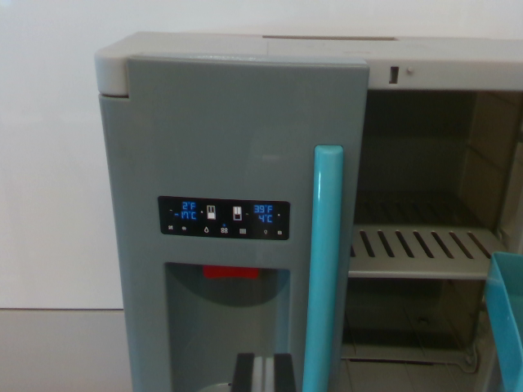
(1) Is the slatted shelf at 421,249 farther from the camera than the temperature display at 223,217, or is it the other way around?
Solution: The slatted shelf is deeper.
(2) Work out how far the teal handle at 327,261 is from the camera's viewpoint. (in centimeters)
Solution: Roughly 32.3 centimeters.
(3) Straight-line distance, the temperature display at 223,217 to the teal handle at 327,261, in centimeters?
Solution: Looks like 7.4 centimeters.
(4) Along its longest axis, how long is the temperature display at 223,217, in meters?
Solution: Probably 0.087 meters.
